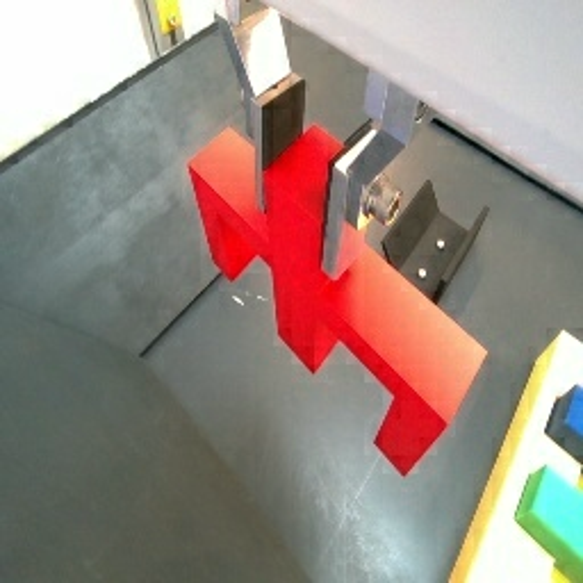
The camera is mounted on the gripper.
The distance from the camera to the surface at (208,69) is forty-six centimetres.
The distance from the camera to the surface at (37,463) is twenty-five centimetres.
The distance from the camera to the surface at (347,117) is fifty-eight centimetres.
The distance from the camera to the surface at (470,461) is thirty-seven centimetres.
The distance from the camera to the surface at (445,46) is six centimetres.
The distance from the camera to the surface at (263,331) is forty-four centimetres.
